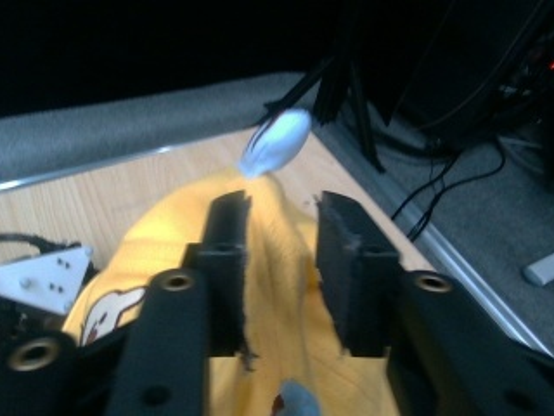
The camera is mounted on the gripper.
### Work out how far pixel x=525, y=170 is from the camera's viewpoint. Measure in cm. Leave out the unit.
172.0

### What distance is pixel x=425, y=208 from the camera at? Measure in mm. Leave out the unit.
1465

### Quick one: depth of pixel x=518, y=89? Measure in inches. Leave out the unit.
61.6

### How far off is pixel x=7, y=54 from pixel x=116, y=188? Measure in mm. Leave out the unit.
951

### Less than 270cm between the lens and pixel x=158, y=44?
yes

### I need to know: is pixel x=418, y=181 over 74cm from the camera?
yes

